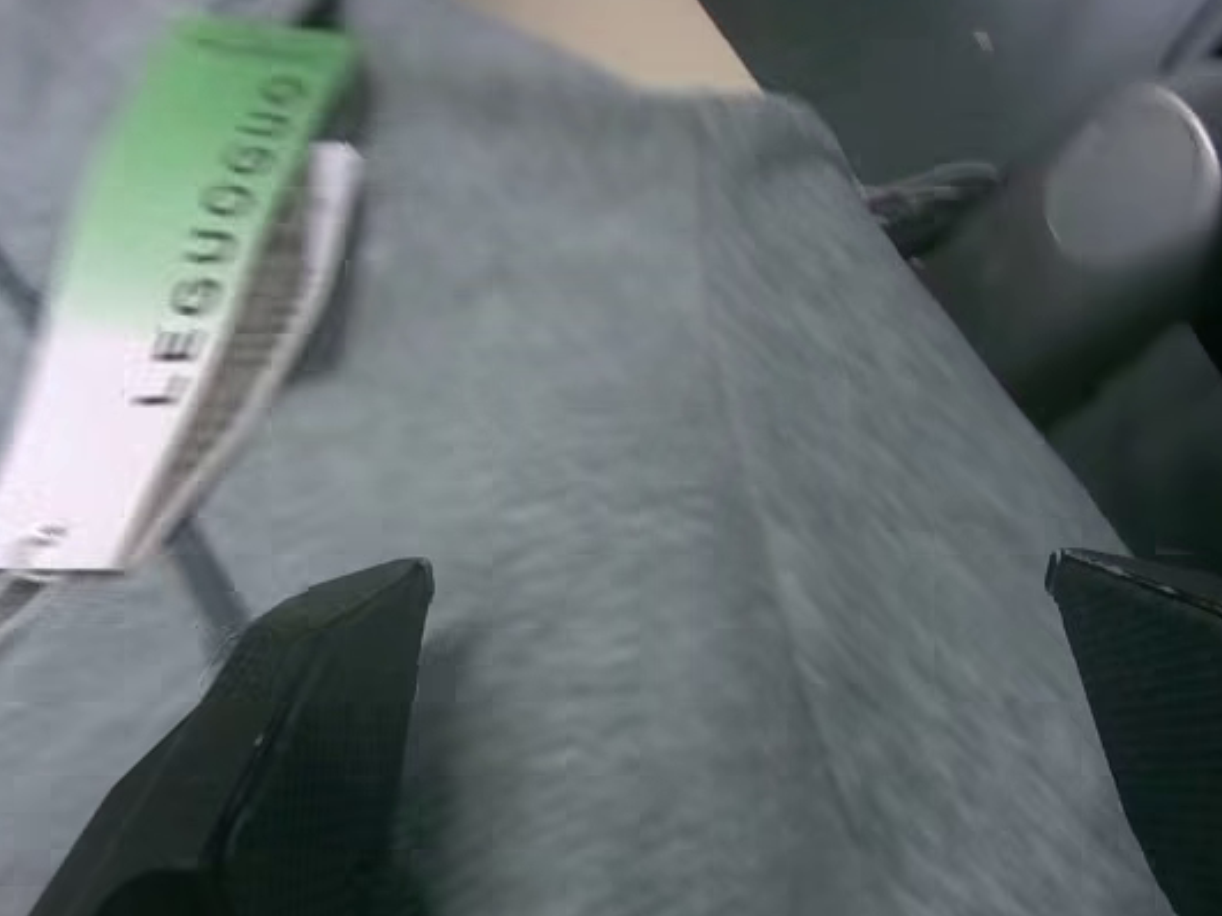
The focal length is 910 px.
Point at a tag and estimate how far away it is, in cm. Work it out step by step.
Position in the image: (196, 270)
Opposite edges: (57, 268), (296, 351)
Span in pixels = √((296 − 57)² + (351 − 268)²) = 253 px
Real span ≈ 3.8 cm
Distance = focal length × real span ÷ span in pixels = 910 × 3.8 ÷ 253 = 13.7 cm
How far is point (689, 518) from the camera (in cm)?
11.6
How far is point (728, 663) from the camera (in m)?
0.106
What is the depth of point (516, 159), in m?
0.155
